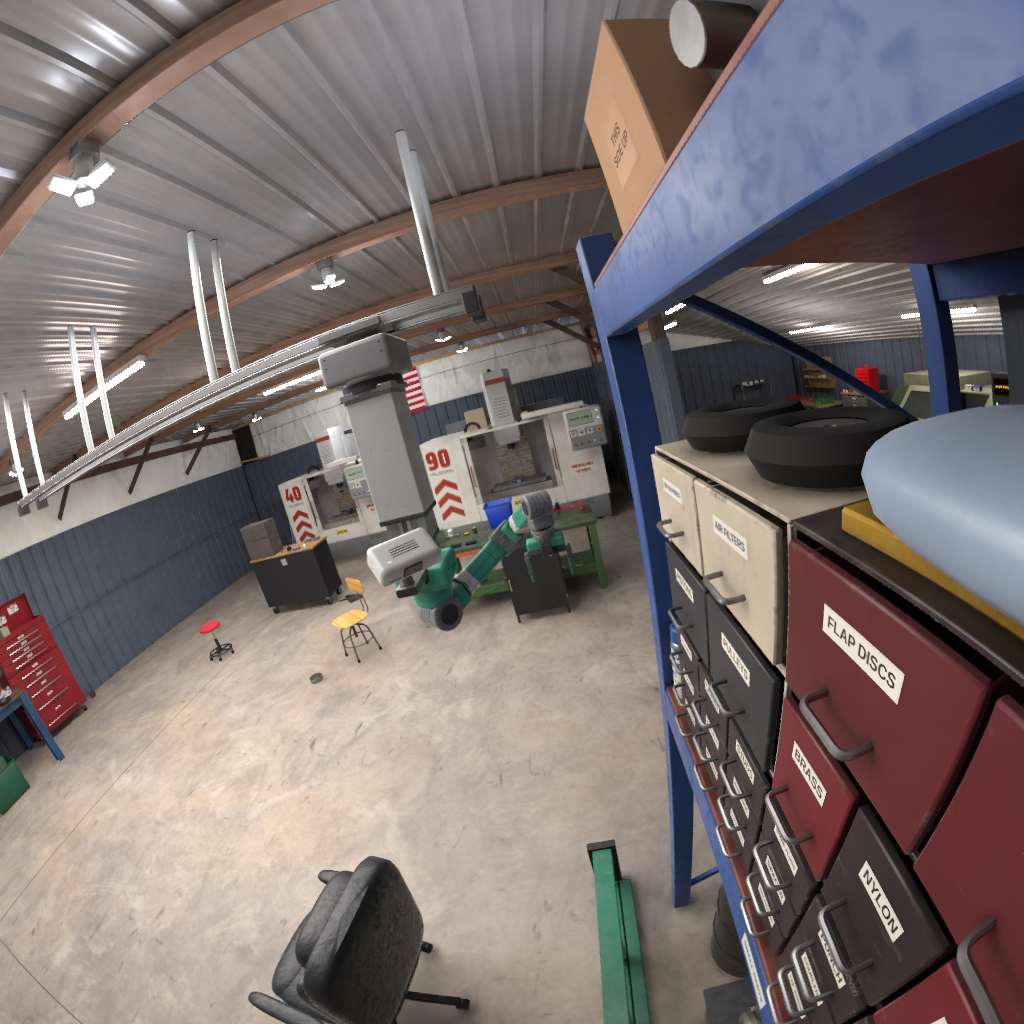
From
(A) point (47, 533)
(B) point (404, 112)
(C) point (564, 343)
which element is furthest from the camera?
(C) point (564, 343)

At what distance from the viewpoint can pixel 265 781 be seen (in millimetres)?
2707

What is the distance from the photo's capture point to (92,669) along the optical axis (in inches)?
180.45

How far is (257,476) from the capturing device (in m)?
9.881

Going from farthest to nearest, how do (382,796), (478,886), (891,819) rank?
(382,796) → (478,886) → (891,819)

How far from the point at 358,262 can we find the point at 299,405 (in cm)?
771.2

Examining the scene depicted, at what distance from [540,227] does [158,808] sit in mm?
5406

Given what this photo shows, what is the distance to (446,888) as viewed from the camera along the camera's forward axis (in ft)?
5.753

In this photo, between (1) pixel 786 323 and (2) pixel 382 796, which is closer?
(2) pixel 382 796

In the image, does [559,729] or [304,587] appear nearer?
[559,729]

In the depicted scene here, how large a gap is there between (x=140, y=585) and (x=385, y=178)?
781.6cm

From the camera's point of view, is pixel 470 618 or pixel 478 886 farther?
pixel 470 618

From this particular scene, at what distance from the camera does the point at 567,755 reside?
2.568 meters

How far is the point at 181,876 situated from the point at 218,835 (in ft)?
1.455

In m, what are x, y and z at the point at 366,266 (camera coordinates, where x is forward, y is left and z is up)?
(2.808, 1.025, 1.730)

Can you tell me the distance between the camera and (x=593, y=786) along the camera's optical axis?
226.6 centimetres

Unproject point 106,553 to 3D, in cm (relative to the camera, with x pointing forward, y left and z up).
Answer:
(542.3, 662.8, -67.8)

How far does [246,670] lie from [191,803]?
7.439 ft

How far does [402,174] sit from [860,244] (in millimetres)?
1938

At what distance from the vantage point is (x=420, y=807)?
2.357 meters

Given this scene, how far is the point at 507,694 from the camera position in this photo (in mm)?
3351

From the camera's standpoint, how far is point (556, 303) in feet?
17.643

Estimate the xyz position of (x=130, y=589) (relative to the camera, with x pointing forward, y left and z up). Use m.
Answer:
(5.804, 6.444, -1.309)
